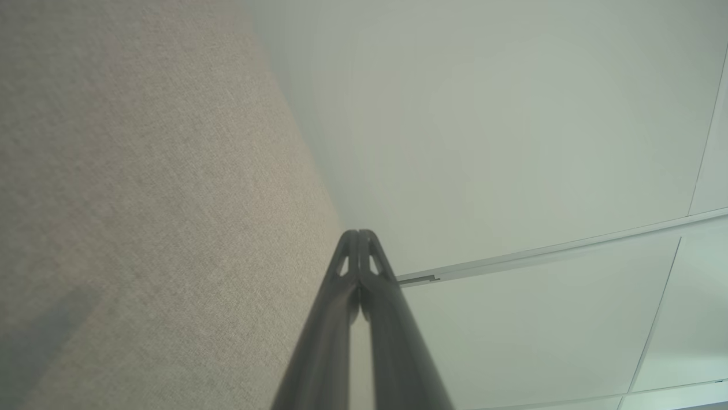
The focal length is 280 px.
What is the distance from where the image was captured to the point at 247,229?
22.7 centimetres

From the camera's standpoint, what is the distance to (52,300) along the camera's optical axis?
105mm

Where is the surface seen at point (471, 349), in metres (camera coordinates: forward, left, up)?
(1.123, -0.442, -0.591)

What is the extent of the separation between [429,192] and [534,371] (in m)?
1.041

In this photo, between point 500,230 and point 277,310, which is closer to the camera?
point 277,310

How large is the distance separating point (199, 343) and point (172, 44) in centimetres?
20.7

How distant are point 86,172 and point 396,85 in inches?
23.00

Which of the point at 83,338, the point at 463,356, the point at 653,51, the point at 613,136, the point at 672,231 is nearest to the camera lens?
the point at 83,338

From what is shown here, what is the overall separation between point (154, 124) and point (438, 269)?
868mm

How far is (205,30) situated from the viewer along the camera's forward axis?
0.831 ft

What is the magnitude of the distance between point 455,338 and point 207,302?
1132mm

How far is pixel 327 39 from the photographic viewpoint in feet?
1.939

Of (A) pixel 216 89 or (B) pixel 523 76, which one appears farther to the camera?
(B) pixel 523 76

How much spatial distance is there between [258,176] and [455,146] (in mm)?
525

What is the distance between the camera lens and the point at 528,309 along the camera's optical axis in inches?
38.82

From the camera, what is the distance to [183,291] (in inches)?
6.28

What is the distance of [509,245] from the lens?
82.7 centimetres

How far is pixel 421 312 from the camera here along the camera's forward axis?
1.021m

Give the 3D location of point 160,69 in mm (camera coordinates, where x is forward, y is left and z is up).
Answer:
(188, 135, 90)

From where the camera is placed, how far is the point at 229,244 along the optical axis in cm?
20.4

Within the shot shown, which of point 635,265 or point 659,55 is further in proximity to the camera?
point 635,265

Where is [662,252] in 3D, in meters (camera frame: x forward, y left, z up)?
(0.790, -0.881, -0.138)

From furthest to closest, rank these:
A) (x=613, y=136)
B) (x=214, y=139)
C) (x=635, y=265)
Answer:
(x=635, y=265) → (x=613, y=136) → (x=214, y=139)
